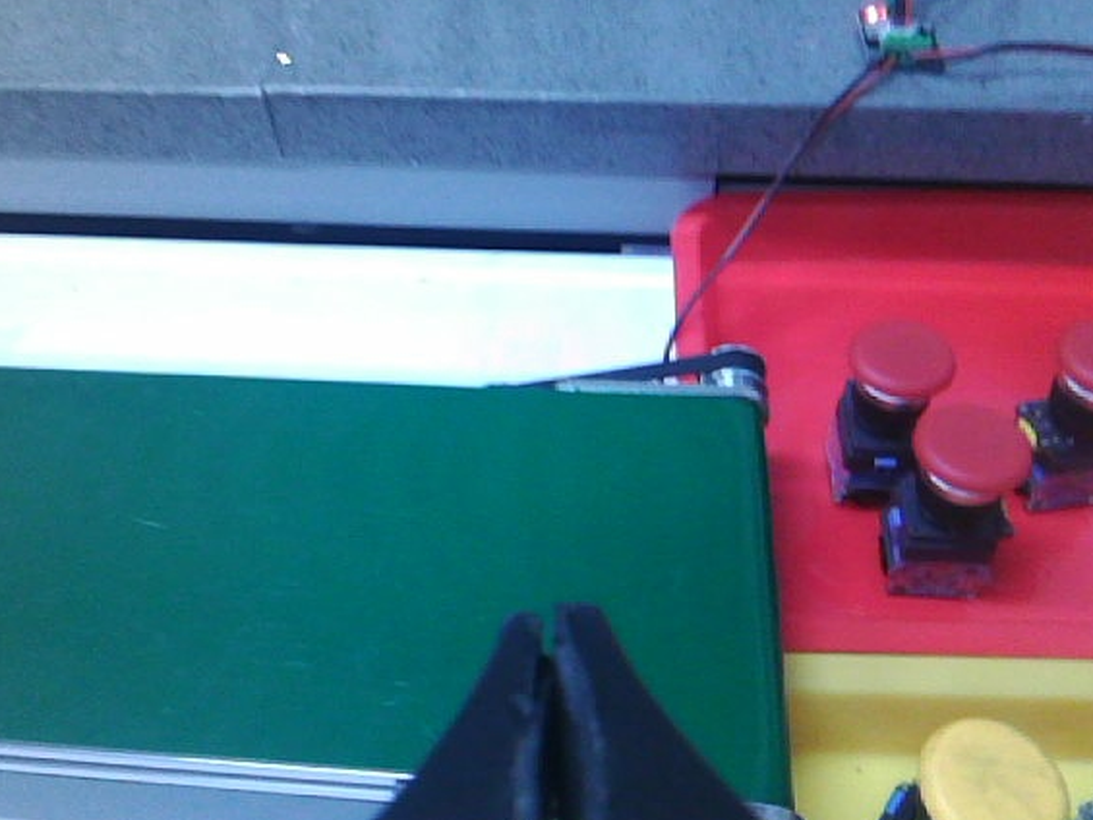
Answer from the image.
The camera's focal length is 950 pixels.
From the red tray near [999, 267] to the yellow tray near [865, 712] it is 27 centimetres.
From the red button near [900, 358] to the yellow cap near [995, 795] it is 16 centimetres.
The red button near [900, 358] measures 4 centimetres across.
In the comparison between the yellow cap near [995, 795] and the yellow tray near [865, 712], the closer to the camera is the yellow cap.
